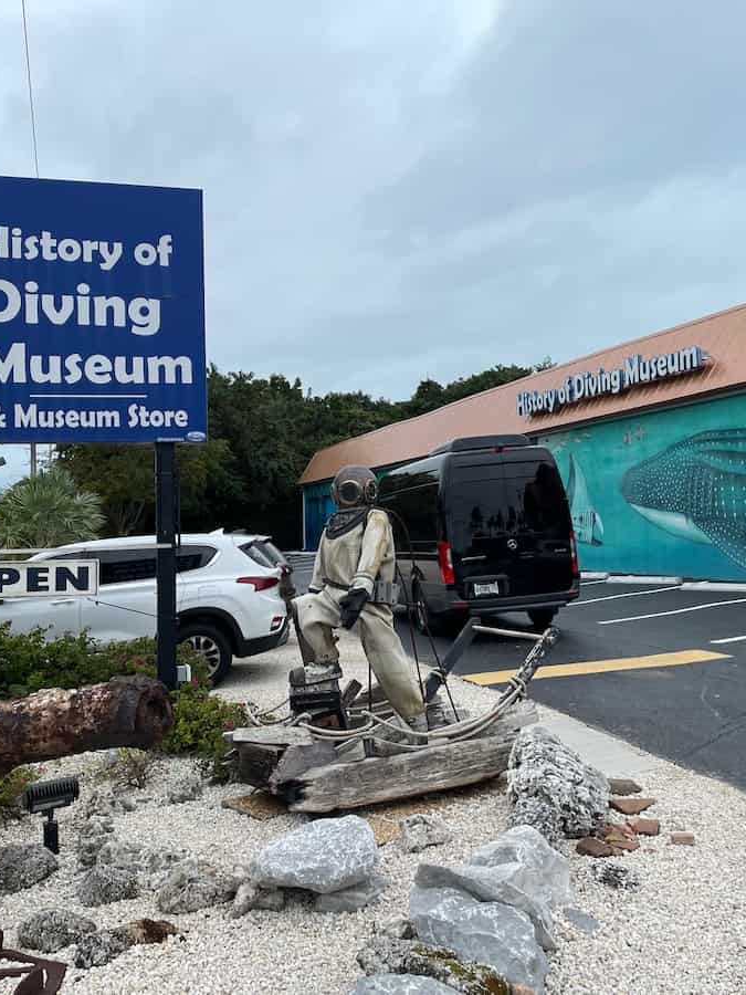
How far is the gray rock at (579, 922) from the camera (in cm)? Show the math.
Edge pixels: (562, 911), (598, 929)
Physical span ≈ 15.2 cm
Apparent span = √((598 - 562)² + (929 - 911)²) = 40 px
Focal length ≈ 800 px
Distance = focal length · physical span / apparent span = 800 · 15.2 / 40 = 304.0 cm
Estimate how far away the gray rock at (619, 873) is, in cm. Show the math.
Edge pixels: (594, 866), (638, 886)
Physical span ≈ 20.9 cm
Apparent span = √((638 - 594)² + (886 - 866)²) = 48 px
Distance = focal length · physical span / apparent span = 800 · 20.9 / 48 = 348.3 cm
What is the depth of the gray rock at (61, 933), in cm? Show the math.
Edge pixels: (19, 946), (90, 919)
Physical span ≈ 29.0 cm
Apparent span = √((90 - 19)² + (946 - 919)²) = 76 px
Distance = focal length · physical span / apparent span = 800 · 29.0 / 76 = 305.3 cm
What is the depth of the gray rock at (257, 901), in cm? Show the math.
Edge pixels: (231, 905), (285, 896)
Physical span ≈ 22.2 cm
Apparent span = √((285 - 231)² + (905 - 896)²) = 55 px
Distance = focal length · physical span / apparent span = 800 · 22.2 / 55 = 322.9 cm
